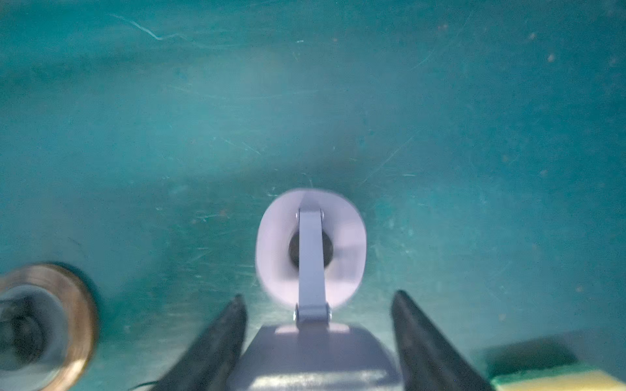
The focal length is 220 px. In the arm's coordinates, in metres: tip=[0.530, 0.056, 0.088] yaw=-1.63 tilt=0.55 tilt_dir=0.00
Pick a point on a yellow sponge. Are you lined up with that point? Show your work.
Yellow sponge: pixel (570, 378)
Going straight down, the gripper lands at: (313, 292)
Gap right in the image ~ 0.161 m
Gap up in the image ~ -0.065 m
Image right, in the arm's axes = (cos(yaw), sin(yaw)) = (cos(-1.63), sin(-1.63)) = (-0.059, -0.998)
Image up, in the arm's axes = (-sin(yaw), cos(yaw)) = (0.998, -0.059)
Move = gap right * image right + gap up * image up = 0.161 * (-0.059, -0.998) + (-0.065) * (0.998, -0.059) = (-0.074, -0.157) m
New position = tip + move = (0.530, 0.056) + (-0.074, -0.157) = (0.456, -0.101) m
Distance to move = sqrt((-0.074)**2 + (-0.157)**2) = 0.174 m
Lined up (within 0.02 m)? 0.174 >= 0.02, so no
